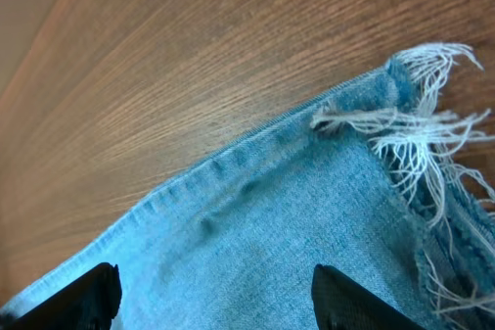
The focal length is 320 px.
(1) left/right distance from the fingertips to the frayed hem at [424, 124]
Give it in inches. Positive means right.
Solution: +2.7
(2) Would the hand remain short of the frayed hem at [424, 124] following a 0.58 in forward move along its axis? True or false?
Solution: true
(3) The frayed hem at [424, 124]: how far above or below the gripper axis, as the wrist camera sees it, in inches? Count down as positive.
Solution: -1.5
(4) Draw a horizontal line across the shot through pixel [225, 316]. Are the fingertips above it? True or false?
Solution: true
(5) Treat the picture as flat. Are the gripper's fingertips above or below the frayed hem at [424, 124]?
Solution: below
